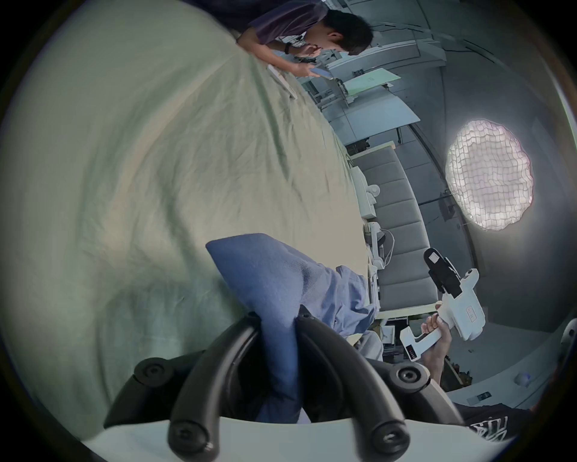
What's the z-distance of the spot at pixel <314, 145> from the camera? (in millimetres) Roughly is fine.
Approximately 478 mm.
What distance separates the spot at pixel <396, 156> from the camera? (in millimetres) Roughly is fine.
It's about 1010 mm away.
Distance from camera to the spot at pixel <190, 205>: does it exceed 53 mm? (Y/N)
Y.
Is the spot at pixel <307, 87> farther from the camera than the spot at pixel <392, 96>? (Y/N)
Y.
How far is the spot at pixel <289, 145> from me, looking through this camera? (in millimetres) Roughly is fine.
I'd say 318 mm.
